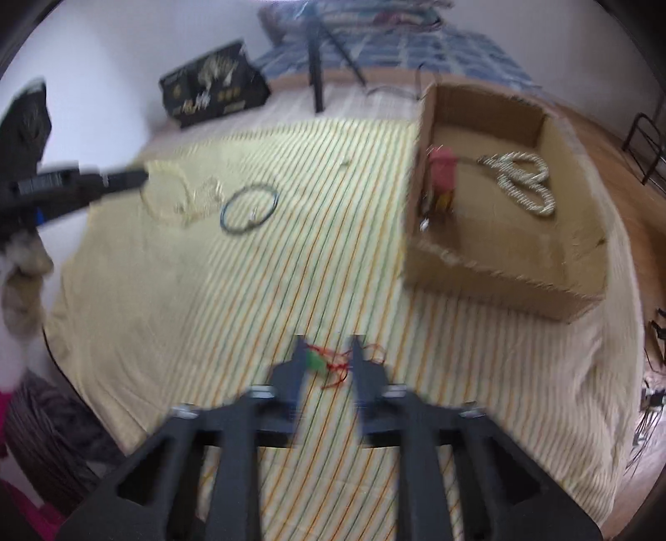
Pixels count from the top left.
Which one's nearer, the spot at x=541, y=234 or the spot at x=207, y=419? The spot at x=207, y=419 is the nearer one.
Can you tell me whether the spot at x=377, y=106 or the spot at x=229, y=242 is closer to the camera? I'd say the spot at x=229, y=242.
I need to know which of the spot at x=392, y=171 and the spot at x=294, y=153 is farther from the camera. The spot at x=294, y=153.
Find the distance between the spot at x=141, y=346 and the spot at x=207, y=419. It comes to 23.6 centimeters.
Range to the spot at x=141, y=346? Estimated at 22.3 centimeters.
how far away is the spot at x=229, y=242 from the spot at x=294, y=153 The distance is about 14.1 centimeters.
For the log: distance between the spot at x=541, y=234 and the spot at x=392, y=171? Best guess: 16.9 centimeters.
